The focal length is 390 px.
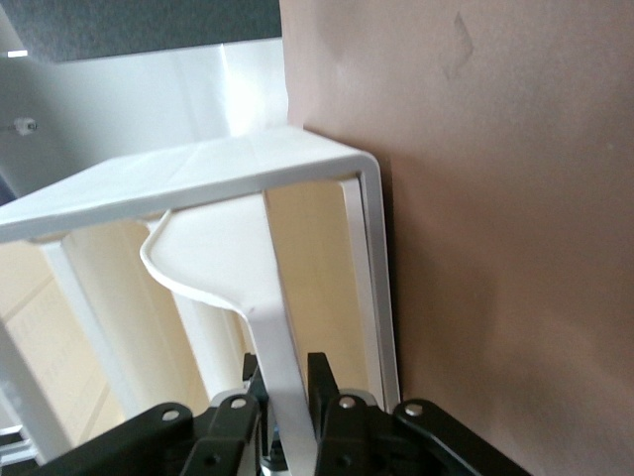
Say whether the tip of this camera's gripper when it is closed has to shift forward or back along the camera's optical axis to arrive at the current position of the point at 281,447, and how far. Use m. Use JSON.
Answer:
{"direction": "back", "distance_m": 0.018}

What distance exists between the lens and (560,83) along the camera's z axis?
116mm

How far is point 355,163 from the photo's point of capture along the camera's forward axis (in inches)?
10.24

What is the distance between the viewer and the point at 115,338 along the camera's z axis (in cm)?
28.4

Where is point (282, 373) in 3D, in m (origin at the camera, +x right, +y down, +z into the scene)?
(-0.013, 0.045, 0.131)

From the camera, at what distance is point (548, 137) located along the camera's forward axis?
0.125 metres

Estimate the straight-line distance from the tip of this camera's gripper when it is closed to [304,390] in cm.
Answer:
3.3

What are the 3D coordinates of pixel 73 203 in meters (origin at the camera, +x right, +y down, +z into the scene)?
(-0.163, -0.025, 0.251)

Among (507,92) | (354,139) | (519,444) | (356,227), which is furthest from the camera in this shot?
(354,139)

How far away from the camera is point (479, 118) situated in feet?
0.519

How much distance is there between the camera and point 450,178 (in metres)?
0.190

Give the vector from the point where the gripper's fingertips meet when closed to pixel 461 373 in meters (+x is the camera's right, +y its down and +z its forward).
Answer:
(0.091, 0.012, 0.053)

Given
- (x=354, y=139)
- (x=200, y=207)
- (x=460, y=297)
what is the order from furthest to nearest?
(x=354, y=139)
(x=200, y=207)
(x=460, y=297)

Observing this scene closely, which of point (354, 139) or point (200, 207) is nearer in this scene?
point (200, 207)

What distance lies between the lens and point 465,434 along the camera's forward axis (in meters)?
0.102

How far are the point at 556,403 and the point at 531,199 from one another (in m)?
0.078

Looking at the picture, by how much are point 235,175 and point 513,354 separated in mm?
192

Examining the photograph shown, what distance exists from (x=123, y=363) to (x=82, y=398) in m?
0.087

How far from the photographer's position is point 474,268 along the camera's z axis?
0.185m

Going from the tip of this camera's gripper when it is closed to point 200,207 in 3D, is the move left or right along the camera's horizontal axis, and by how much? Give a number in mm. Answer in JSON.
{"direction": "left", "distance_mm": 65}

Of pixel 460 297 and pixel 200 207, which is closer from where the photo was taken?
pixel 460 297

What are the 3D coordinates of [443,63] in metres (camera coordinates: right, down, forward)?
(0.057, -0.083, 0.178)

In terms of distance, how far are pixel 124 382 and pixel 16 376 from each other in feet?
0.234

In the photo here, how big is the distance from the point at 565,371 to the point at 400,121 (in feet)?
0.527

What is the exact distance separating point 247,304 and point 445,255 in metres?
0.126

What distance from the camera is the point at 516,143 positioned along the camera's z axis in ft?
0.458
